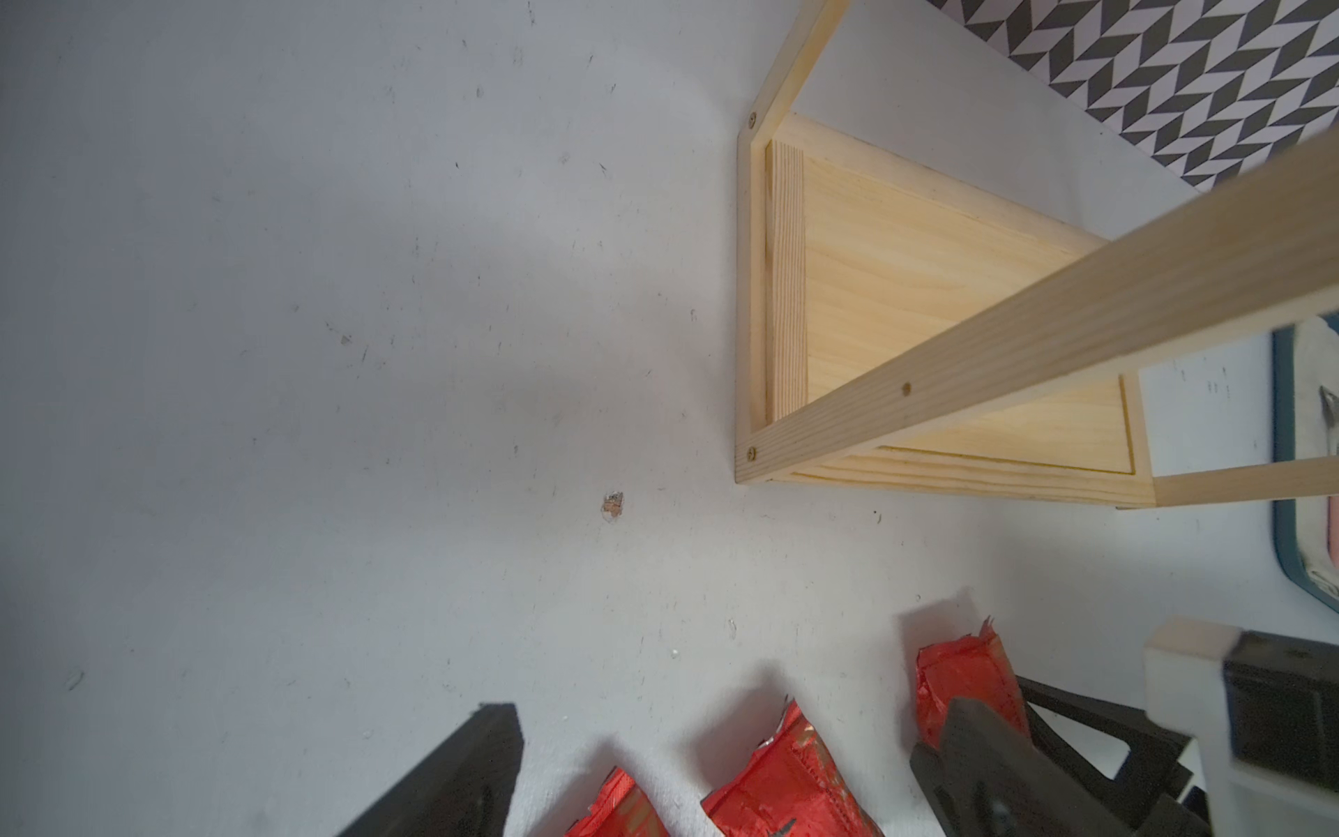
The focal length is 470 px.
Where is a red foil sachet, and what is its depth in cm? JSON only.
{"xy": [964, 667], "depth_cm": 24.4}
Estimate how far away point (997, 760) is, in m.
0.079
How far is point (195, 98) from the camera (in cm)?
17.2
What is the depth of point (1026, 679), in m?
0.258
